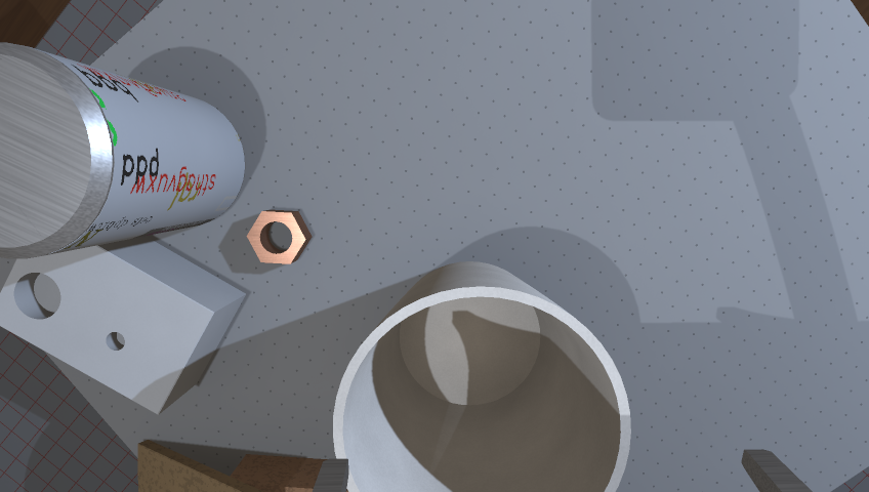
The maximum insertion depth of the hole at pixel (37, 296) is 1.3cm.
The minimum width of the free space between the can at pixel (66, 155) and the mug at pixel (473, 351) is 9.1cm.
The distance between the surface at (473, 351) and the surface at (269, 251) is 11.6cm.
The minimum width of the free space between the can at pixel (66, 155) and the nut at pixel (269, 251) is 1.7cm.
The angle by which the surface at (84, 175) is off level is 1 degree.
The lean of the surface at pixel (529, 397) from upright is 5 degrees.
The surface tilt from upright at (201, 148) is 0 degrees.
